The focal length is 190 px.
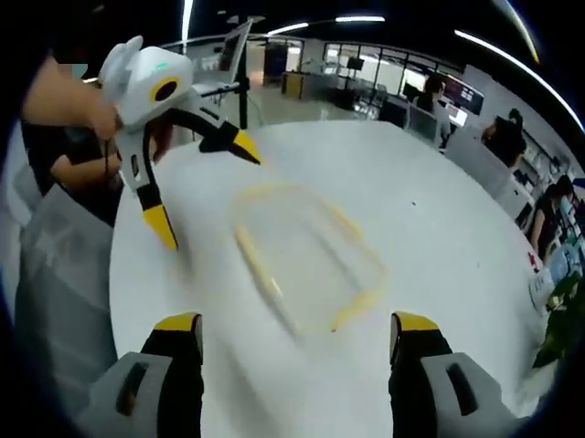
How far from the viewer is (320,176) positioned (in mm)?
397

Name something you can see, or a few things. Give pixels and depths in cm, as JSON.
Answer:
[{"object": "container", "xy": [306, 251], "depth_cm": 26.6}]

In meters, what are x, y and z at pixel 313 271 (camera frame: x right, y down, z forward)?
(0.023, 0.061, 0.245)

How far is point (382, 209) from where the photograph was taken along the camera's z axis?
0.345 meters

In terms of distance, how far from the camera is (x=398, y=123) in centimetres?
335.5

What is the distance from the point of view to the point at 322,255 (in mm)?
263

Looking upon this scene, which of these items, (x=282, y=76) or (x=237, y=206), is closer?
(x=237, y=206)

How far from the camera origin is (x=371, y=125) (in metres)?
0.764

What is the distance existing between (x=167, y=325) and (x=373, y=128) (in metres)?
0.909

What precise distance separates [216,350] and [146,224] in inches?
9.66

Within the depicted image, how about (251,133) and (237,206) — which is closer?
(237,206)

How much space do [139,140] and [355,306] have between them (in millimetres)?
299

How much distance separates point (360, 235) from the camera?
0.293m

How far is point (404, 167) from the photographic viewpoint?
0.491m

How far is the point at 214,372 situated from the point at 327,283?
0.175 metres

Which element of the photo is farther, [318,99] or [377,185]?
[318,99]

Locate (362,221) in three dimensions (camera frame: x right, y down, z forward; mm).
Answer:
(114, -6, 317)

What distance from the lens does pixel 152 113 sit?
11.9 cm
